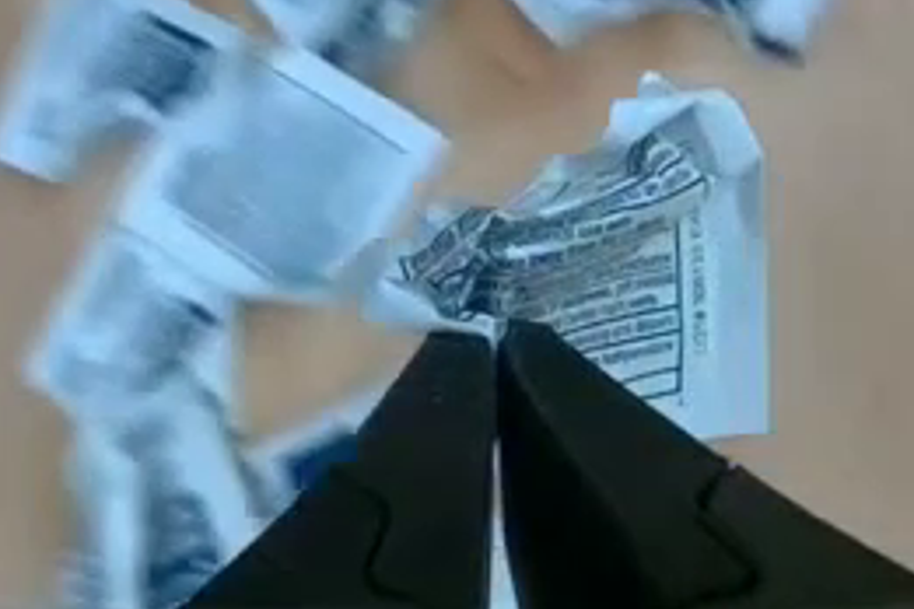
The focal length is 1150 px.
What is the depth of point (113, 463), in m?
0.233
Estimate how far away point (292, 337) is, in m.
0.226
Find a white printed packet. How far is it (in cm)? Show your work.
Pixel: (278, 180)
Edges: (215, 282), (345, 75)
Span in the image = √((345 - 215)² + (282 - 75)²) = 244 px
True span ≈ 4.9 cm
Distance from the camera = focal length · true span / span in the image = 1150 · 4.9 / 244 = 23.1 cm
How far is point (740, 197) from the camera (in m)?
0.136
